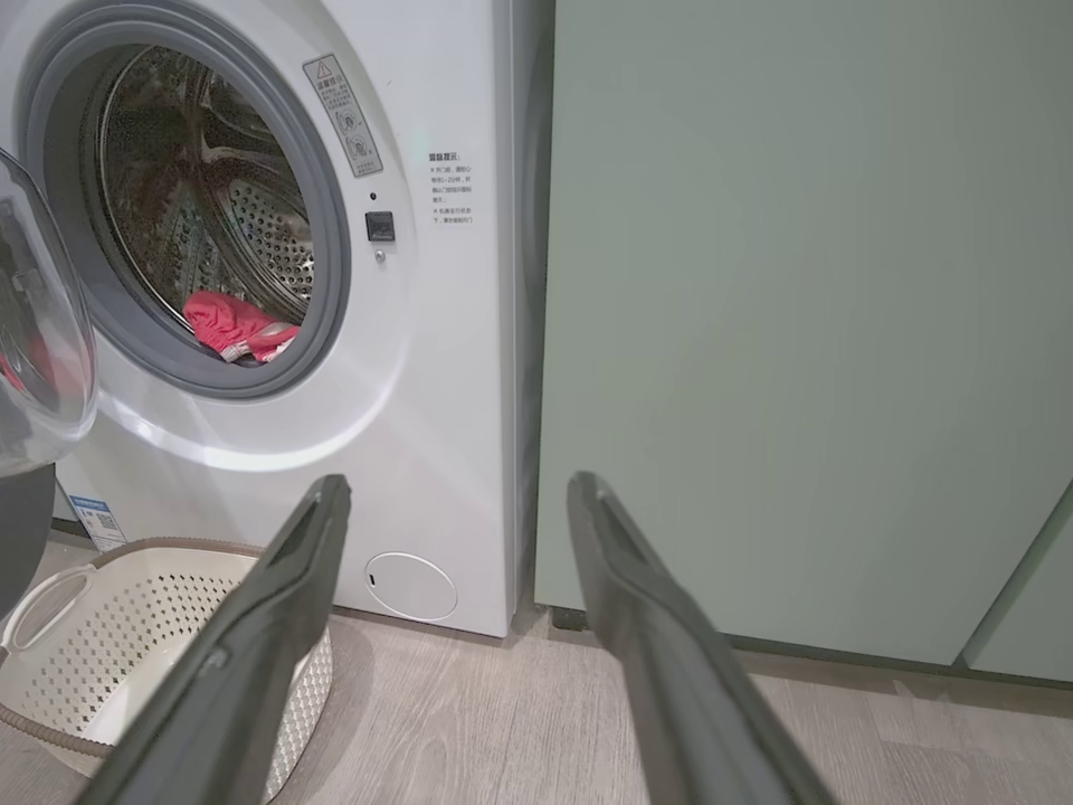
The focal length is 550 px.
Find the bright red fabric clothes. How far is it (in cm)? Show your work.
Location: (230, 324)
Edges: (222, 358), (249, 302)
Span in pixels = sqrt((249 - 222)**2 + (358 - 302)**2) = 62 px
True span ~ 7.6 cm
Distance from the camera = focal length * true span / span in pixels = 550 * 7.6 / 62 = 67.4 cm
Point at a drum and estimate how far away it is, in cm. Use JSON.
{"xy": [230, 212], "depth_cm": 82.5}
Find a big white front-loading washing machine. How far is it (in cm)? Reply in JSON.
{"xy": [433, 370], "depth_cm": 48.8}
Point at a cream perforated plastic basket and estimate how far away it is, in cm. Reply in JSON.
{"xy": [131, 627], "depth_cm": 67.5}
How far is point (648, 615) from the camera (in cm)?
7.5
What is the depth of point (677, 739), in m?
0.06
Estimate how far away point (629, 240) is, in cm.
40.2
